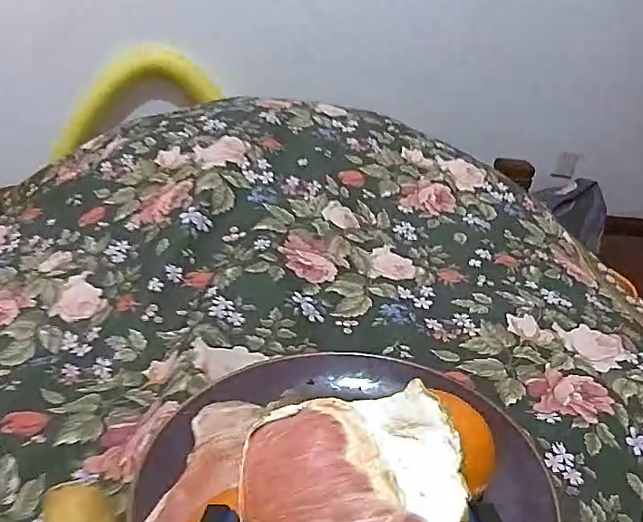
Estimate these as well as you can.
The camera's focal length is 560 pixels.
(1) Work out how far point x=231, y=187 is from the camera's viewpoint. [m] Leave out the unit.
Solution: 0.499
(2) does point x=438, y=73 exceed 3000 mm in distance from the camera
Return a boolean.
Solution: false
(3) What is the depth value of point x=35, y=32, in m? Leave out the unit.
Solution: 1.167
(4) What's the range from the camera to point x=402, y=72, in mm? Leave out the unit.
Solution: 1454
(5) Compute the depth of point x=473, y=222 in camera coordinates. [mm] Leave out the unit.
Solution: 514
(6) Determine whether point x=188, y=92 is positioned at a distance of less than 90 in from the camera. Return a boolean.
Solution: true
